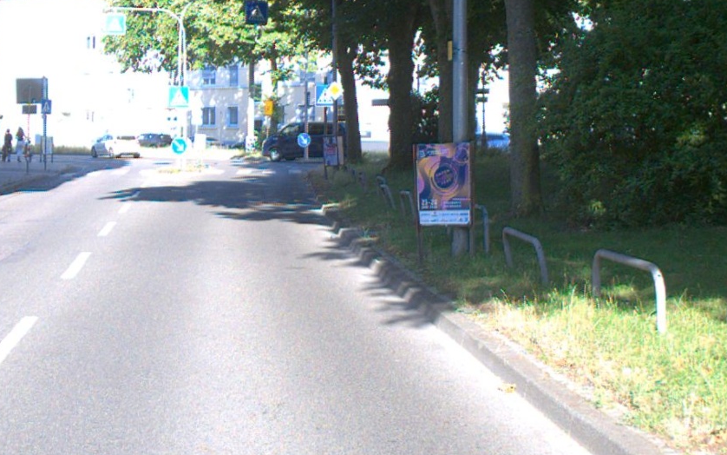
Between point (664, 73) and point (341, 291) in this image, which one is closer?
point (341, 291)

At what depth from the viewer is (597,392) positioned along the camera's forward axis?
788 centimetres

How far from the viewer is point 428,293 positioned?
1250cm

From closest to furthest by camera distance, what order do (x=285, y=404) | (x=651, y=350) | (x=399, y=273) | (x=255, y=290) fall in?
1. (x=285, y=404)
2. (x=651, y=350)
3. (x=255, y=290)
4. (x=399, y=273)

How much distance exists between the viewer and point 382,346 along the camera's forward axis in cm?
1017

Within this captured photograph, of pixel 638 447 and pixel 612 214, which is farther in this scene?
pixel 612 214

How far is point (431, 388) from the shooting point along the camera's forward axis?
8.51m

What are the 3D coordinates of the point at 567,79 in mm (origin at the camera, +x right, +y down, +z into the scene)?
(2556, -1772, 17832)

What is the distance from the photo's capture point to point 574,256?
47.7 feet

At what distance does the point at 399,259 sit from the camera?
15.8 metres

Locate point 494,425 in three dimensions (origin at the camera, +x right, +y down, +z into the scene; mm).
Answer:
(686, 989, 7550)

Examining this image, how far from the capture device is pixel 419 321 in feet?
37.6

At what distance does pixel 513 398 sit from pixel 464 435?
968mm

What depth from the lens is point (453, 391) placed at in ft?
27.8

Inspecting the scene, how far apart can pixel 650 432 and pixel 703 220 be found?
414 inches

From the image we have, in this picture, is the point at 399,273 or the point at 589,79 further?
the point at 589,79

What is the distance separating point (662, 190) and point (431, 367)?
9127mm

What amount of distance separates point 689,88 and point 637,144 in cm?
103

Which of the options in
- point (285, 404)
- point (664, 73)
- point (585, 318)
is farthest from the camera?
point (664, 73)

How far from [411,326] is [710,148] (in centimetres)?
683

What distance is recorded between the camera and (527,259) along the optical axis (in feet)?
47.1

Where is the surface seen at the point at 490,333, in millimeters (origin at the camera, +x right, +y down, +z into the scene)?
(891, 712, 10117)

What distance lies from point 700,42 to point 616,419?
1051 centimetres
